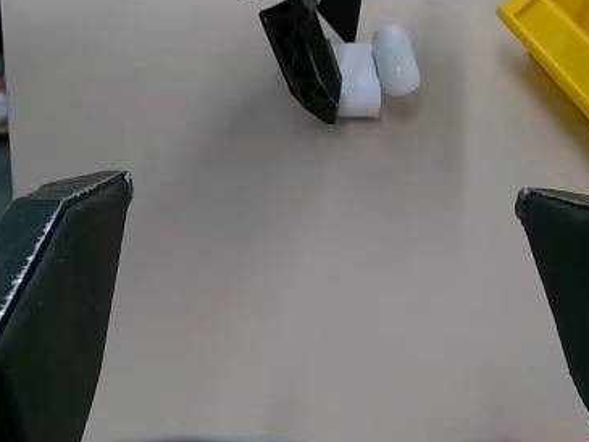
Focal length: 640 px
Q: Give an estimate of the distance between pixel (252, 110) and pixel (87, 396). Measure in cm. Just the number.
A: 27.3
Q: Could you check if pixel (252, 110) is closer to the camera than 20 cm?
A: no
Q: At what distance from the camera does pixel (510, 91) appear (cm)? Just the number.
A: 35.8
